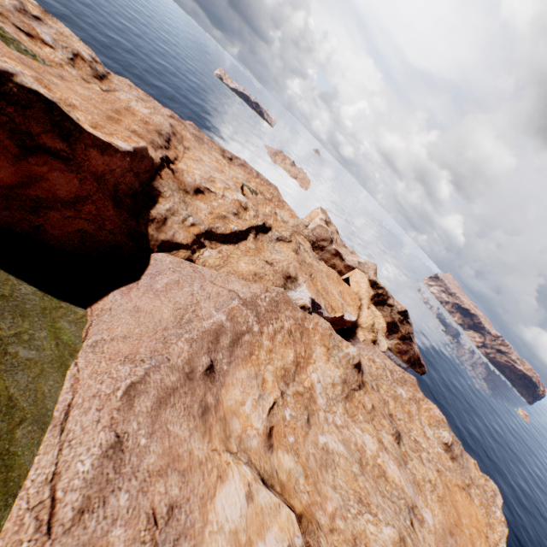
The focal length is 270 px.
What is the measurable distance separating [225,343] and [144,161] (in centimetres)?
1815

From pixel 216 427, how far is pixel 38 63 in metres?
33.9

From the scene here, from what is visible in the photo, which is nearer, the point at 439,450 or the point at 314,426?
the point at 314,426

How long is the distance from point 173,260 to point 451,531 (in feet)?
115

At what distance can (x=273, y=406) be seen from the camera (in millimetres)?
20844

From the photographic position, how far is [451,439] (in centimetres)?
4259

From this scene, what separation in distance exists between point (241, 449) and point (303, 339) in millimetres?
13517

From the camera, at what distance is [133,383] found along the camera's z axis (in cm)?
1430

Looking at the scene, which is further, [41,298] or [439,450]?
[439,450]

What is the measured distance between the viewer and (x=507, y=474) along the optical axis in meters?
72.8

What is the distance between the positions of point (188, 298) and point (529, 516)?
322ft

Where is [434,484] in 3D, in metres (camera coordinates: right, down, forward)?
(15.53, 20.30, 26.36)

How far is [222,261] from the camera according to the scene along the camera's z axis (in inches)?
1257

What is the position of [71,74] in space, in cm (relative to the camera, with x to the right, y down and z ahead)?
(-2176, -2139, 2944)

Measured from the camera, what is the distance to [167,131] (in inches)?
1401

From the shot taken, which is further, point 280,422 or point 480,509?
point 480,509

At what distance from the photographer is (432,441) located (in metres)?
33.9

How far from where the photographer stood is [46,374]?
1279cm

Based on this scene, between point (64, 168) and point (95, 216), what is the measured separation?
3.64 meters

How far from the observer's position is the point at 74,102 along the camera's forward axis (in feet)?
64.8

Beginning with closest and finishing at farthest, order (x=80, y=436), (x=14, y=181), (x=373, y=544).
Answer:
(x=80, y=436)
(x=14, y=181)
(x=373, y=544)

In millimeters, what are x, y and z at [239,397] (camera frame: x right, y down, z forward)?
(-2340, 8618, 18953)

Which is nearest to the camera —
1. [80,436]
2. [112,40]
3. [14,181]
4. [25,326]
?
[80,436]
